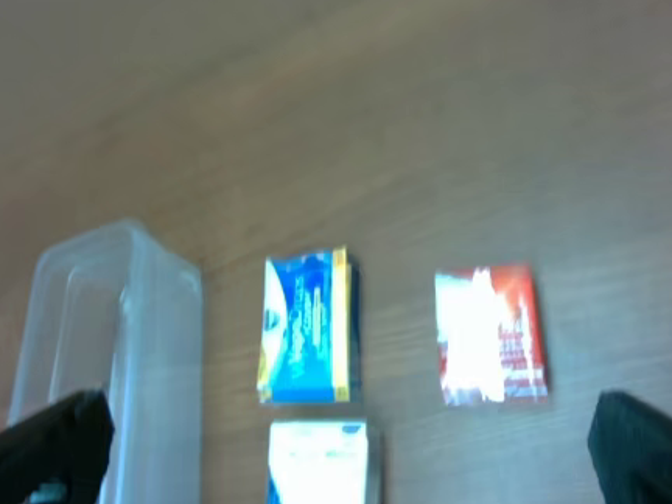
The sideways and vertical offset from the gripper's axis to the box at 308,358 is 1 inch left and 8 inches down.
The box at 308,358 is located 13 inches from the end effector's fingertips.
